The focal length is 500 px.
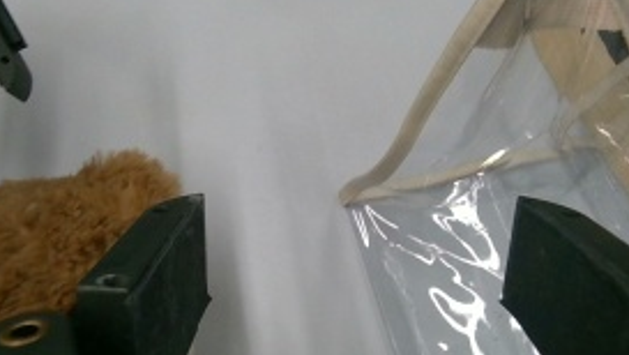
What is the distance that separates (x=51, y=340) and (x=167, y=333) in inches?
0.76

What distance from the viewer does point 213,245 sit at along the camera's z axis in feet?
1.040

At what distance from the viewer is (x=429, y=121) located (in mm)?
387

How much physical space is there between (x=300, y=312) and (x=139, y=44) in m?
0.256

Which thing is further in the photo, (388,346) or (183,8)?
(183,8)

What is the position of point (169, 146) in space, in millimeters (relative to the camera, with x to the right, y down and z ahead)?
(-103, -22, 356)

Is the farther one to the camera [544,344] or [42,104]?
[42,104]

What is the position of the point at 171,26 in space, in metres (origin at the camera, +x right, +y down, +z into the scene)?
(-0.120, -0.127, 0.422)

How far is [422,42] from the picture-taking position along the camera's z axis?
43.3cm

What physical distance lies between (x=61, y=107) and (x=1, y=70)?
0.189 metres

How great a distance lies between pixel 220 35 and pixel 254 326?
24.6 cm

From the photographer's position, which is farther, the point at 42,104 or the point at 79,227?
the point at 42,104

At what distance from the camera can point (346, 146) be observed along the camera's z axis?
36.7 cm

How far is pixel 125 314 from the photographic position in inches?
2.53

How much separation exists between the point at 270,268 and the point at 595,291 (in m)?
0.250

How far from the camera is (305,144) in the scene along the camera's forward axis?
0.365 metres

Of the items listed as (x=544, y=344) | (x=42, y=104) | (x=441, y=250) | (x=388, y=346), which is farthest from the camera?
(x=42, y=104)

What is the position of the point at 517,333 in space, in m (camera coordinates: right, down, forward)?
(0.121, 0.093, 0.298)

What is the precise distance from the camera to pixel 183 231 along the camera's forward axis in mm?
85

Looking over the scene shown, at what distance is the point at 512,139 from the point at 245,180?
7.94 inches

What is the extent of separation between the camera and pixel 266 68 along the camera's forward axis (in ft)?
1.326

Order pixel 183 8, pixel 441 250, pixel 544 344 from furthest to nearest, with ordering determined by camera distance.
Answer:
pixel 183 8 → pixel 441 250 → pixel 544 344

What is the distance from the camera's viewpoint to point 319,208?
13.27 inches
